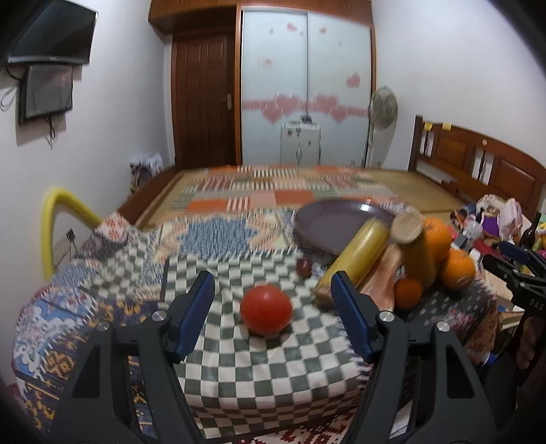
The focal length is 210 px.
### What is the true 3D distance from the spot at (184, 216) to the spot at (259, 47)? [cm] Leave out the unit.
194.4

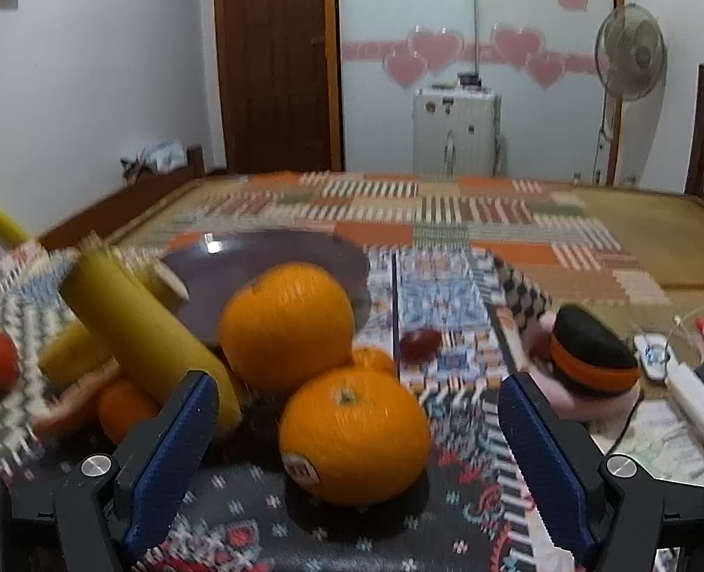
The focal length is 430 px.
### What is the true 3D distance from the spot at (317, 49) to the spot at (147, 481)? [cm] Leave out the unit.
287.8

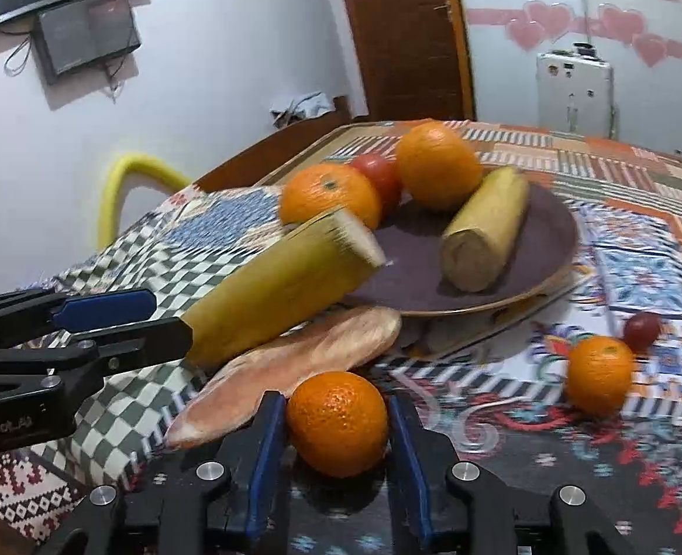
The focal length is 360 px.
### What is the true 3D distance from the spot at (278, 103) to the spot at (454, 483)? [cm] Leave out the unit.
222.1

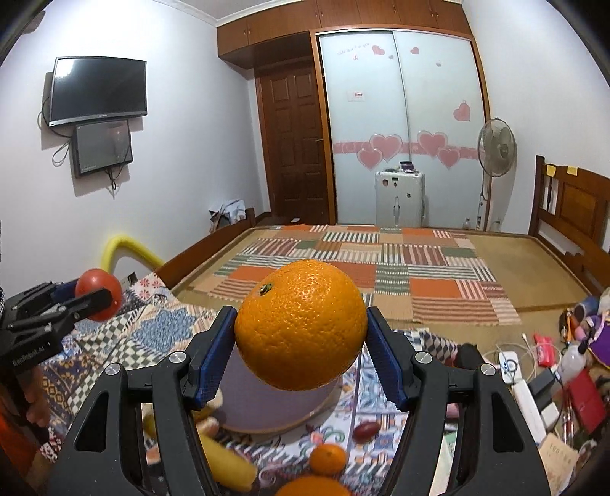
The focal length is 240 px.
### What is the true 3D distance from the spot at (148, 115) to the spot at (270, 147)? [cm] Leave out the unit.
168.7

